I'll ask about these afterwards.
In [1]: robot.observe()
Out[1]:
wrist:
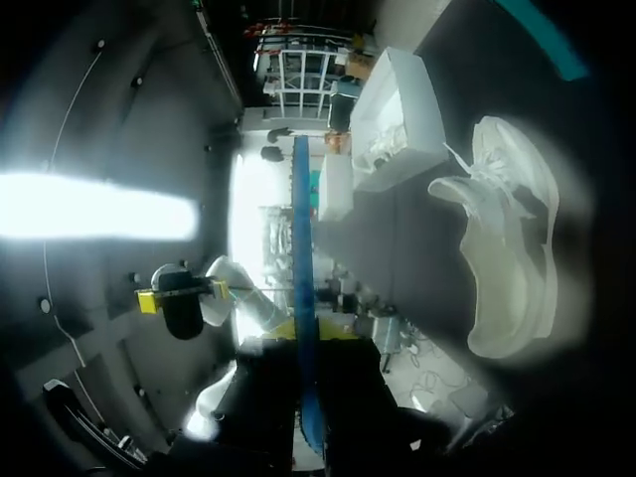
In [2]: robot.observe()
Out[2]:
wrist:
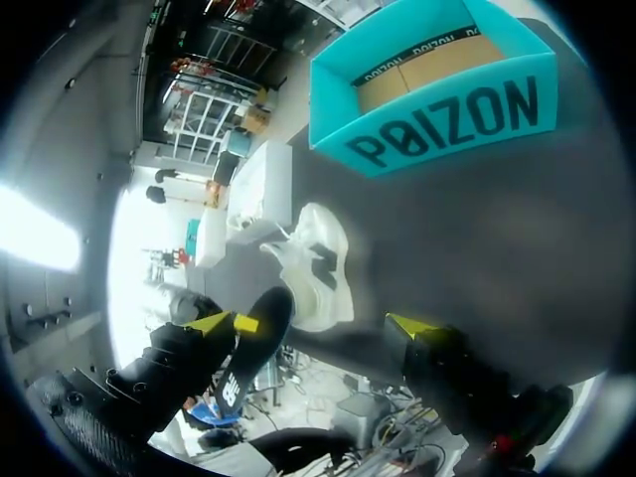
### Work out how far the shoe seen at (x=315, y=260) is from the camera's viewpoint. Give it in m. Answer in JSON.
{"estimate_m": 0.41}

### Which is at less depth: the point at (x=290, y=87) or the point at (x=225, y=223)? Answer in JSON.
{"estimate": "point at (x=225, y=223)"}

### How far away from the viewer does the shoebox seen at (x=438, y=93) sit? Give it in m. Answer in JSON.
{"estimate_m": 0.16}

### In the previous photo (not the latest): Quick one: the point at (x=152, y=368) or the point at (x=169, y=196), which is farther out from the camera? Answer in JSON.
{"estimate": "point at (x=169, y=196)"}

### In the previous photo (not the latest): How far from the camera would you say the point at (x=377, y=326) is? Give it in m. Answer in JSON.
{"estimate_m": 1.78}

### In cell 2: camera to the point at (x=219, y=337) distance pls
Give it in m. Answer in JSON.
{"estimate_m": 0.09}

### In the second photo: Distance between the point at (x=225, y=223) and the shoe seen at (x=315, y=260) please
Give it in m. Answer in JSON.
{"estimate_m": 1.01}

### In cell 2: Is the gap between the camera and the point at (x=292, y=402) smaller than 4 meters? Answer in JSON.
{"estimate": true}

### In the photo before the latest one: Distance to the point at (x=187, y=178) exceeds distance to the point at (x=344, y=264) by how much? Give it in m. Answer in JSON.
{"estimate_m": 2.10}

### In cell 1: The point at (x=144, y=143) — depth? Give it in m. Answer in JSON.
{"estimate_m": 2.00}

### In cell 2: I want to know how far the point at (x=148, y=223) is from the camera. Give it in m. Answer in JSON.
{"estimate_m": 3.43}

